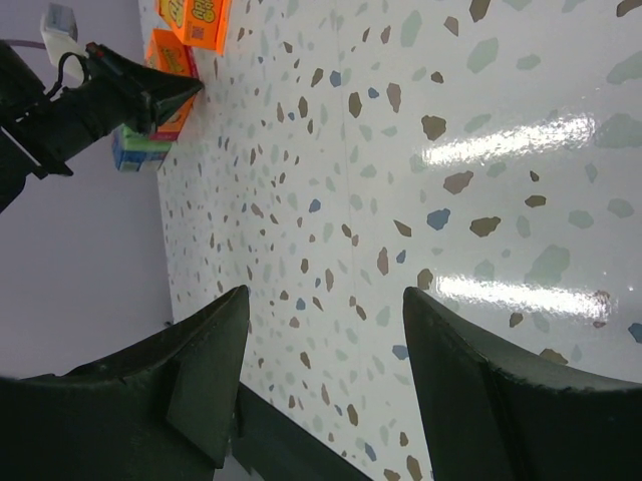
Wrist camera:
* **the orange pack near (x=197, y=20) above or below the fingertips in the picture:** Above
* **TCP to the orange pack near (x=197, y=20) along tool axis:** 0.407 m
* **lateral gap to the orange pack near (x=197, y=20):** Left 0.151 m
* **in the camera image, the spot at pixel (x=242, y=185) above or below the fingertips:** Above
